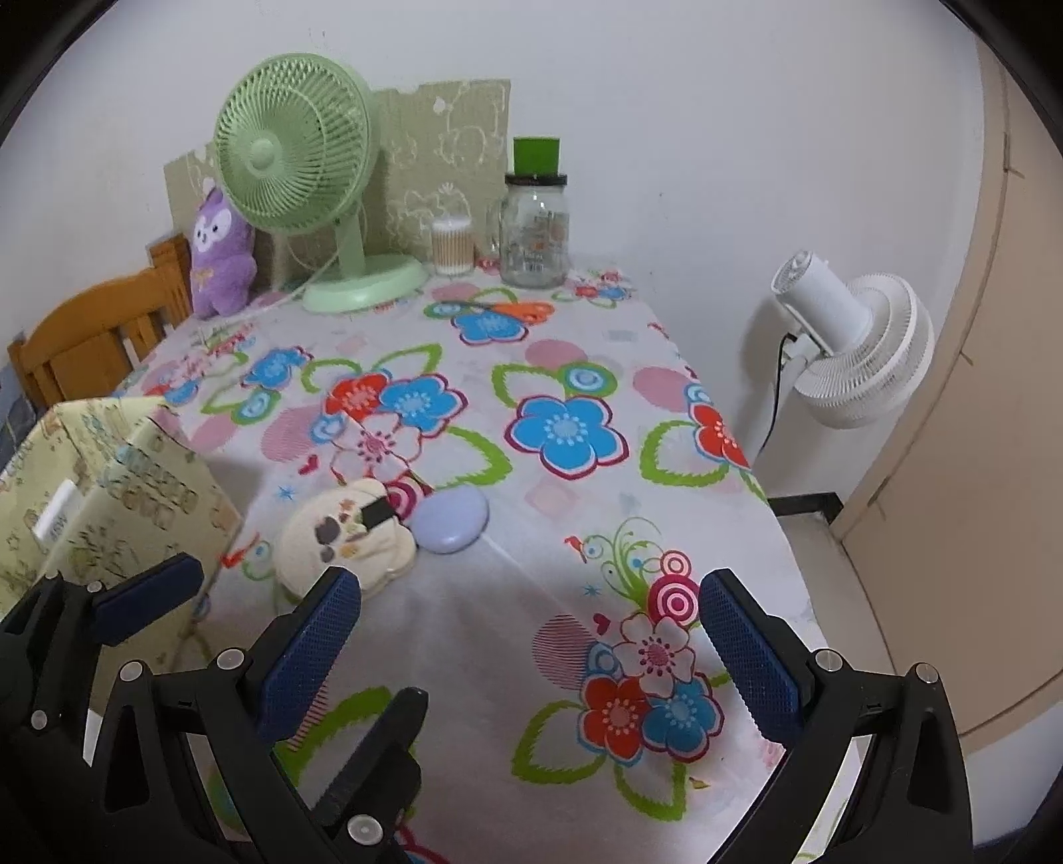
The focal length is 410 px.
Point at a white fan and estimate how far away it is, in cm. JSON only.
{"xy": [851, 346], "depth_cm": 45.2}
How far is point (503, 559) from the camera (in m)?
0.201
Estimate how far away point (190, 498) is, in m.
0.159
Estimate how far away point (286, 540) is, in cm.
19.4
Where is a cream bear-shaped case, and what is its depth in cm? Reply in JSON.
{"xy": [346, 539], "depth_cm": 19.7}
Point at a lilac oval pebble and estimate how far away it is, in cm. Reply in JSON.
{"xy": [452, 522], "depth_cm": 20.7}
